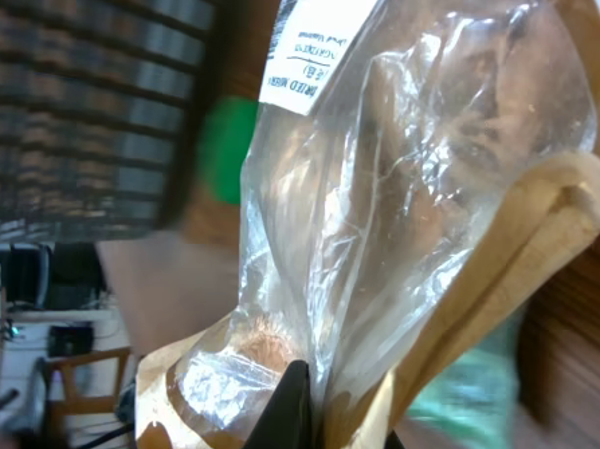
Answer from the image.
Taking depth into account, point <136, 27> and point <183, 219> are 20.9 cm apart.
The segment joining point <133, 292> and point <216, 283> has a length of 27.3 cm.
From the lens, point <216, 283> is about 43.7 cm away.
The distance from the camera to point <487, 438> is 19.2 cm.
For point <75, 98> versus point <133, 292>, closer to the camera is point <75, 98>.
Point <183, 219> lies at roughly 52.4 cm from the camera.
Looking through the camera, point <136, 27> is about 41.4 cm away.
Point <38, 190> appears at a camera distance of 43.3 cm.
